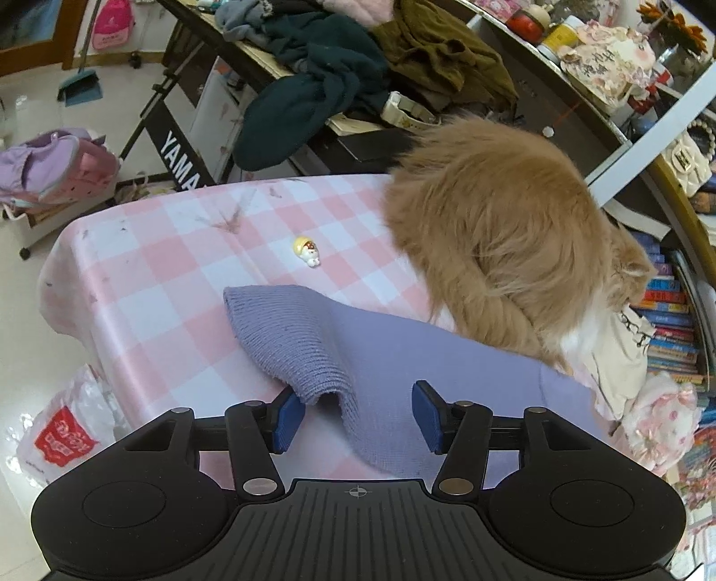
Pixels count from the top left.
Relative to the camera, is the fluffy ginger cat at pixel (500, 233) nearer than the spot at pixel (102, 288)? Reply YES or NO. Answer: NO
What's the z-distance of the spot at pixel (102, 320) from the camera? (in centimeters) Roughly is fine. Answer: ~12 cm
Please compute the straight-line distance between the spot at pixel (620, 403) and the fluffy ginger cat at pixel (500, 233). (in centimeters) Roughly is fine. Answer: ~47 cm
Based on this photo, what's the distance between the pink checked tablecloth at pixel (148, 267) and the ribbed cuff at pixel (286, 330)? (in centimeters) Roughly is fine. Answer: ~8 cm
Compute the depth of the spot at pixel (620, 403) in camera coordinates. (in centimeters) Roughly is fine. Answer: ~45 cm
